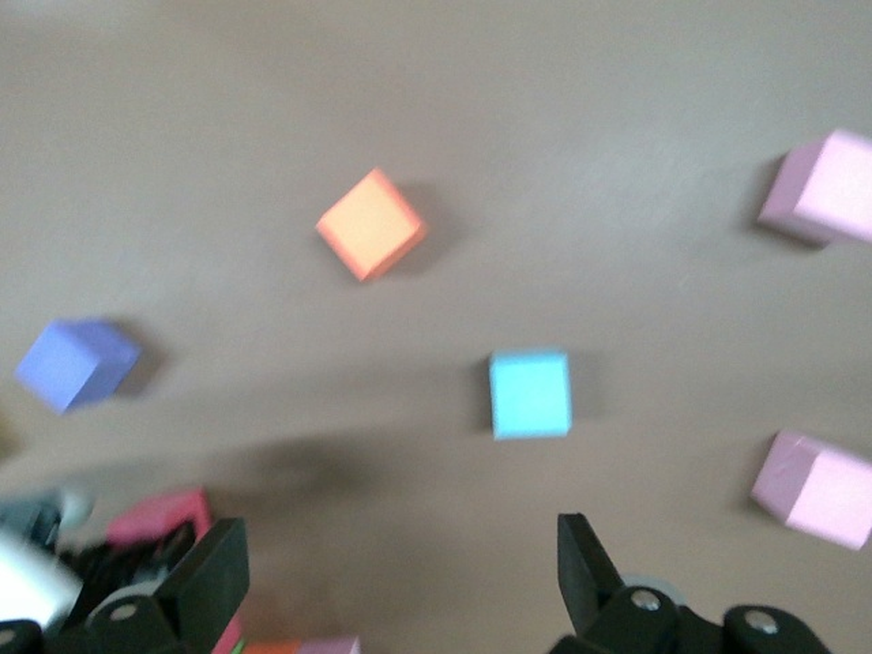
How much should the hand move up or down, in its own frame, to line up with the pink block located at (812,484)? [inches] 3.4 in down
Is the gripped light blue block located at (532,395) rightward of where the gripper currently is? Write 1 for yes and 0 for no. 1
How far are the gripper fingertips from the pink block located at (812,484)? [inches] 15.3 in
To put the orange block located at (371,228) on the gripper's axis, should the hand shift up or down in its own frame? up
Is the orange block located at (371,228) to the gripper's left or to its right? left
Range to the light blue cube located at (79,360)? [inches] 17.9 in
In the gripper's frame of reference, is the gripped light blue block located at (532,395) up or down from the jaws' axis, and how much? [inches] 0.9 in down
